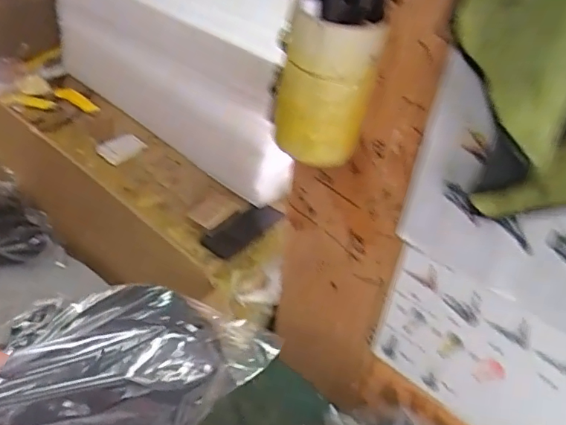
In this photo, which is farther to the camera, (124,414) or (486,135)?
(486,135)

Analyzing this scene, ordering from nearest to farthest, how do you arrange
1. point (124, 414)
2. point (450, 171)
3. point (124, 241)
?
point (124, 414) → point (450, 171) → point (124, 241)

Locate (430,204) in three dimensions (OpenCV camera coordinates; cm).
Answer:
(14.2, -0.8, 49.2)

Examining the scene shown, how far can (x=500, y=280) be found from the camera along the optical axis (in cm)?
48.6

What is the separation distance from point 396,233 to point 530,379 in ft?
0.64

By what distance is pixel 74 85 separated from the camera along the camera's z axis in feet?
4.33

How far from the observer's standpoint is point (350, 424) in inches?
25.91

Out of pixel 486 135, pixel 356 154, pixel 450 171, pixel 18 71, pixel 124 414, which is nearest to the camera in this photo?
pixel 124 414

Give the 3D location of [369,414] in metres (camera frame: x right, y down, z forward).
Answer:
(0.113, 0.266, 0.674)

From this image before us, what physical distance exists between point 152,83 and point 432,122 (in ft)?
2.71

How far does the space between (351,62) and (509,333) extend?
30.8 cm

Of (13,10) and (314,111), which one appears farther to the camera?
(13,10)

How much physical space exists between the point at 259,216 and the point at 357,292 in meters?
0.38

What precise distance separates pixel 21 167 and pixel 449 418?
91.1cm

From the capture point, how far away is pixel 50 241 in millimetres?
1025

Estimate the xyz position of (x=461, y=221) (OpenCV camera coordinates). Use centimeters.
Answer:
(16.8, 0.8, 47.9)

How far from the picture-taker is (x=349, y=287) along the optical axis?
0.64m

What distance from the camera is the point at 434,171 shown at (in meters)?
0.48

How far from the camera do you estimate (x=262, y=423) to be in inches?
29.53

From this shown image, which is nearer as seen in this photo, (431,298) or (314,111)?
(314,111)

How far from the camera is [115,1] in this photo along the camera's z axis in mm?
1062

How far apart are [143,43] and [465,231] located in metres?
0.85

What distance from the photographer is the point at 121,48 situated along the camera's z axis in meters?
1.13
